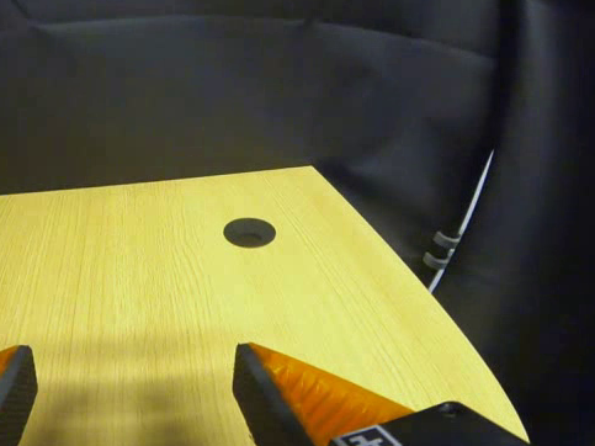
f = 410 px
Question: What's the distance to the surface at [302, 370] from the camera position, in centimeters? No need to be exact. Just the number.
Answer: 13

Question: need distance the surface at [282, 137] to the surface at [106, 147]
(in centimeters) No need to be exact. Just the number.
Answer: 23

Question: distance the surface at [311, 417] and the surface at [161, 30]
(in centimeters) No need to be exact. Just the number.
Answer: 41

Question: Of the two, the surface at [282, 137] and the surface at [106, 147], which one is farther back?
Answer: surface at [282, 137]

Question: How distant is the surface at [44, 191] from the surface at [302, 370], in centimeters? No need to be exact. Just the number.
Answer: 47

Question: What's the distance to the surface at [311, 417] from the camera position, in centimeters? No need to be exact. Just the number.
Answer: 10

